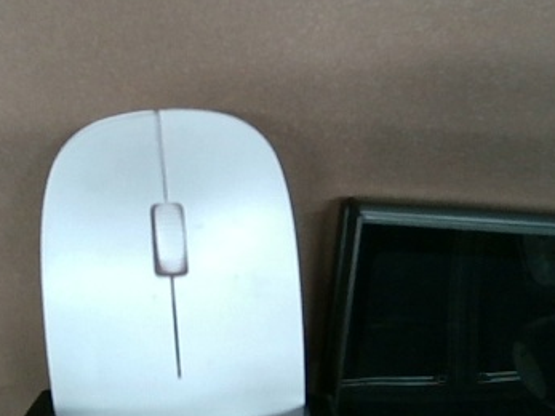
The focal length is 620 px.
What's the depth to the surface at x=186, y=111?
13.8 centimetres
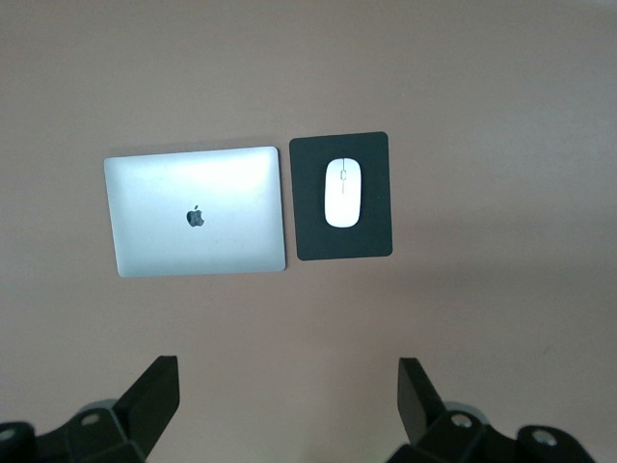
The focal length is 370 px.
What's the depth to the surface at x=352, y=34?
59.7 centimetres
